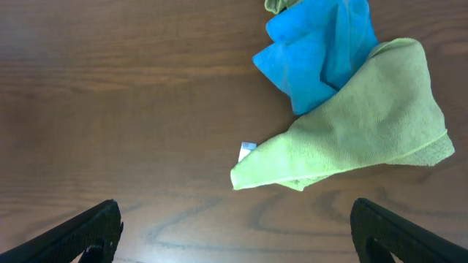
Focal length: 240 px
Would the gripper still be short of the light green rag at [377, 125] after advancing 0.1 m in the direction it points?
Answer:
Yes
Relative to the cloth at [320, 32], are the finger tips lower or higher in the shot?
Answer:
Lower
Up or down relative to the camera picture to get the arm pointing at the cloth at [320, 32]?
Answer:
Up
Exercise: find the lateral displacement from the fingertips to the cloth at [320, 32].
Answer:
Right 0.116 m
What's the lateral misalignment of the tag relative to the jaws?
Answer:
Right 0.021 m
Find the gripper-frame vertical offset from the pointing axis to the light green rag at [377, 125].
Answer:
Down 0.042 m
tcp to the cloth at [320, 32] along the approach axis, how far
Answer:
0.267 m
